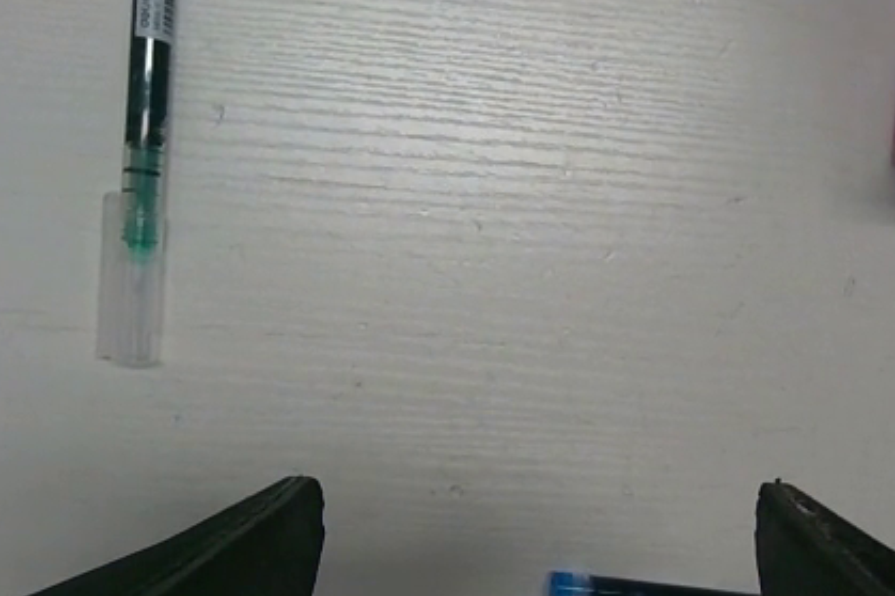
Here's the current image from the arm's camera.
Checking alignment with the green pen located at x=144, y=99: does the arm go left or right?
left

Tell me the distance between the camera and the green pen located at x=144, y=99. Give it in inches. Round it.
8 inches

